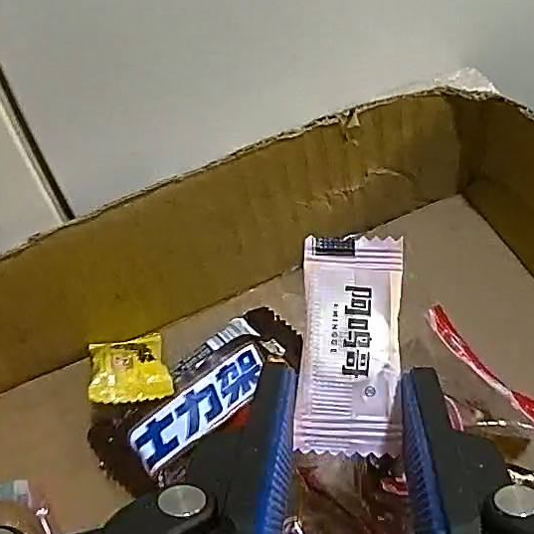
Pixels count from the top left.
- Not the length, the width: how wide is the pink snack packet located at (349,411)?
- 2.2 cm
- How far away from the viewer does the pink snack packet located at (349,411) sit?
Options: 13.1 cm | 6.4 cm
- 13.1 cm
